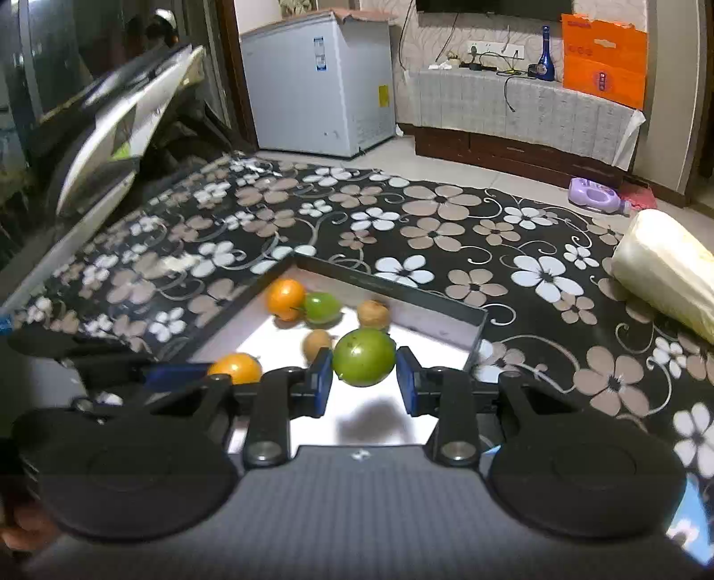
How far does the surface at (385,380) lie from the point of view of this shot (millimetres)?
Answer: 223
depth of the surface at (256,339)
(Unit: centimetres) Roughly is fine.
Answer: 26
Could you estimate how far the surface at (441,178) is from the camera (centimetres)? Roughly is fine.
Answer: 157
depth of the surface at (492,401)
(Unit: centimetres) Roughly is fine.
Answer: 8
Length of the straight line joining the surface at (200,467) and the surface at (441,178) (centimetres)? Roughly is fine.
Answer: 166
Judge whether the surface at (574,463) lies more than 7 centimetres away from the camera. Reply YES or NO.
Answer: NO
